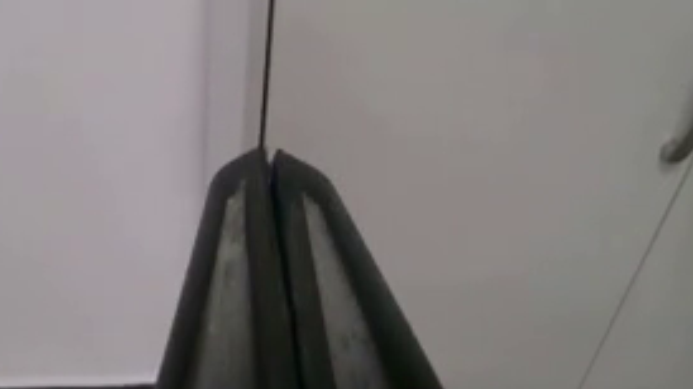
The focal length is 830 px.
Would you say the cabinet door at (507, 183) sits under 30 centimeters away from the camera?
no
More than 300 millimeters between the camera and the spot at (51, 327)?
yes
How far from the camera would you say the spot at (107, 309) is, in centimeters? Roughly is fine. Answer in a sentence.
The z-distance from the camera to the spot at (107, 309) is 77 centimeters.
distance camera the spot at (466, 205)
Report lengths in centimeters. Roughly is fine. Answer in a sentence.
The camera is separated from the spot at (466, 205) by 44 centimeters.
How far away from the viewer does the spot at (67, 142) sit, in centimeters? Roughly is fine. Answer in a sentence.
Along the camera's viewing axis, the spot at (67, 142) is 64 centimeters out.
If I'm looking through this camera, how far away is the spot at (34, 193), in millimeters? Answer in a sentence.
The camera sees the spot at (34, 193) at a depth of 664 millimeters.
